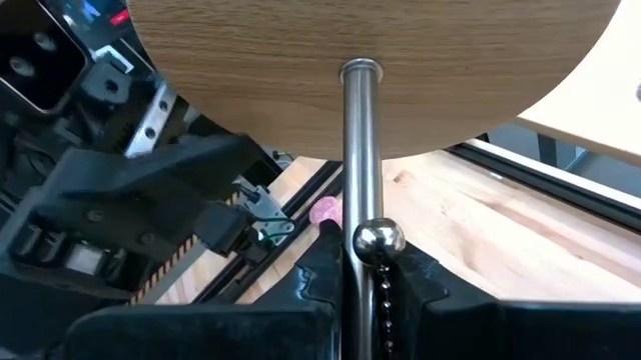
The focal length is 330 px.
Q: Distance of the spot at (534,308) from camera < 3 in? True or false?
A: true
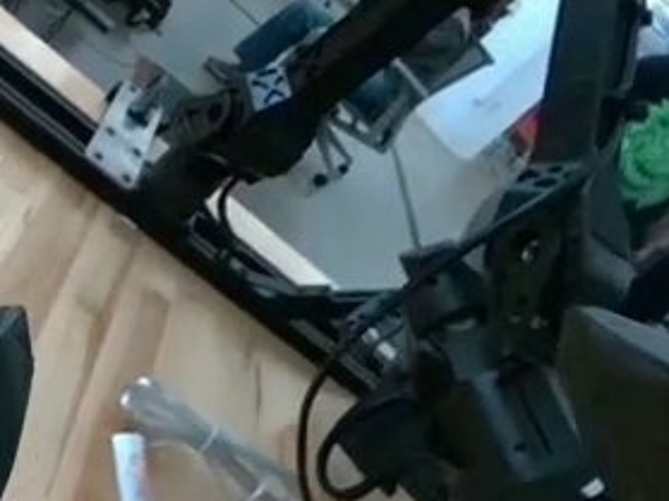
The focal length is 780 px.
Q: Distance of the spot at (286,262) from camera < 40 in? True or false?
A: true
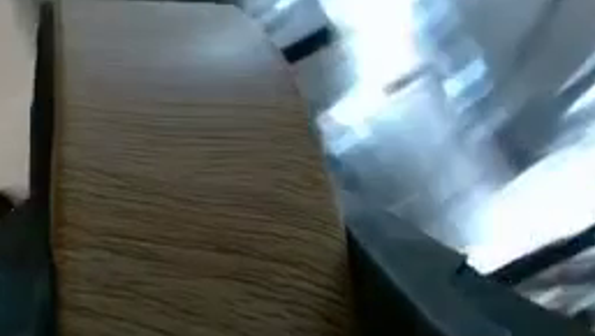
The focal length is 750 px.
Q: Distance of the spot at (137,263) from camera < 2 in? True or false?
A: false
